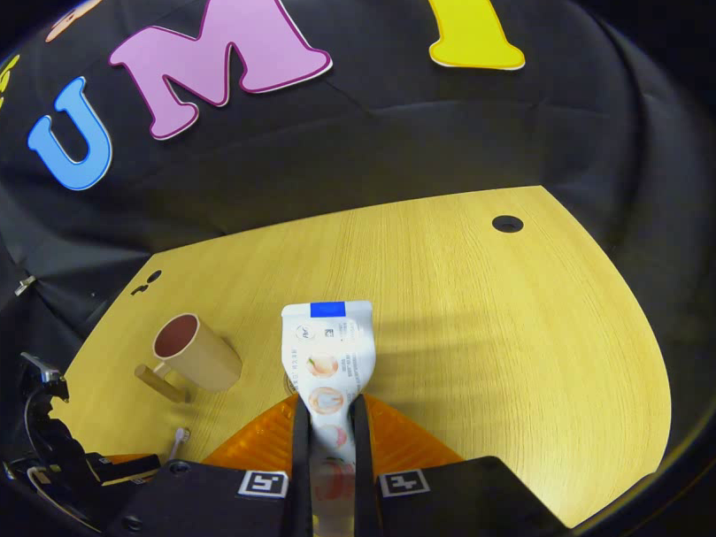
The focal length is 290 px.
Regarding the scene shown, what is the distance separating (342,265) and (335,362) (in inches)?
12.14

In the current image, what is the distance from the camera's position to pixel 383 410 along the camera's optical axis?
0.120 meters

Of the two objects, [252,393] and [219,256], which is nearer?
[252,393]

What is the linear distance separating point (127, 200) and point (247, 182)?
343mm

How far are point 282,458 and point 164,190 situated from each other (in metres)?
0.645

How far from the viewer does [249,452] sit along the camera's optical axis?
0.079 m

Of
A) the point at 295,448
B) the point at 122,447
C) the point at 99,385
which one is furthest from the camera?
the point at 99,385

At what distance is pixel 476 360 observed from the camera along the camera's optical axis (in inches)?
9.63

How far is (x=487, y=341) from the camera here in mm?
258

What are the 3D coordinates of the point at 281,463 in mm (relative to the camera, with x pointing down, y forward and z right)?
(78, 75, -25)

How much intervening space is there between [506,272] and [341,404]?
0.956 feet

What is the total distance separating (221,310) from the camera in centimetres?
42.2

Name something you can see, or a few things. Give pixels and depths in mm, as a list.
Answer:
- white toothpaste (327, 364): 124 mm

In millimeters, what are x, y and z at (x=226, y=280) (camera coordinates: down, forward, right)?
(26, 489, -245)

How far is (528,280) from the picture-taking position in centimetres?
30.2

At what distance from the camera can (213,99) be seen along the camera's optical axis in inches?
13.91

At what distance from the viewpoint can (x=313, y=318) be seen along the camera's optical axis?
0.449ft

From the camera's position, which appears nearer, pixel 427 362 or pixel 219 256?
pixel 427 362
